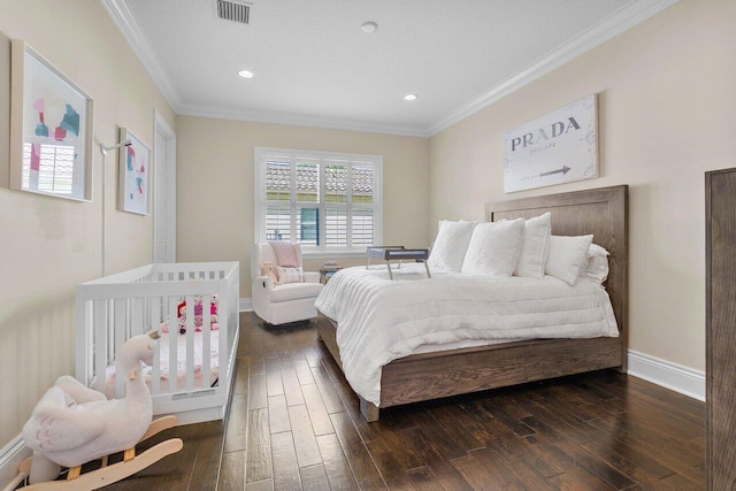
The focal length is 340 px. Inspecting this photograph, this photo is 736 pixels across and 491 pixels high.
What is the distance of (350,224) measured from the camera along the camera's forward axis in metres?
5.00

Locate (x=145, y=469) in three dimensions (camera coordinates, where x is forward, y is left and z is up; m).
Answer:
(1.41, 0.93, -0.94)

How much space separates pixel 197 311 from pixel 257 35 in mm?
2264

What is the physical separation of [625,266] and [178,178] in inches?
183

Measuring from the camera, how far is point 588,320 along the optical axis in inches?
88.5

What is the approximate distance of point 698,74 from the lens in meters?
2.06

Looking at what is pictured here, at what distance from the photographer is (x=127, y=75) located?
2.62 metres

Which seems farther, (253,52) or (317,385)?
(253,52)

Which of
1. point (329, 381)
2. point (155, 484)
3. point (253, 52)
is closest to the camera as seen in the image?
point (155, 484)

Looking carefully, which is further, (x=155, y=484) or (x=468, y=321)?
(x=468, y=321)

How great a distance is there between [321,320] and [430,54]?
2.59 metres

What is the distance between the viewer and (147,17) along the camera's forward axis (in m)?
2.51

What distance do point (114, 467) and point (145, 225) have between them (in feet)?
7.78

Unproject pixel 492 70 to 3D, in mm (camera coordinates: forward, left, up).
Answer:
(3338, -1232, 1726)

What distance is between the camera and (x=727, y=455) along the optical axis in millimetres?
1022

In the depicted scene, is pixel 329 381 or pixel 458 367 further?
pixel 329 381

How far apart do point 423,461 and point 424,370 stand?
1.51ft

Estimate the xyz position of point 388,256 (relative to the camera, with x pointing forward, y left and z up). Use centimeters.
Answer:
(230, -14, -8)

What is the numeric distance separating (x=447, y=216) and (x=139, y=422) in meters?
4.13

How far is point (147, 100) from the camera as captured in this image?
10.3 feet

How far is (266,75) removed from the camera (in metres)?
3.42

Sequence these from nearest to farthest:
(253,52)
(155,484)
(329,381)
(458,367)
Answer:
(155,484)
(458,367)
(329,381)
(253,52)

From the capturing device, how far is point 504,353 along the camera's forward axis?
2.03 m
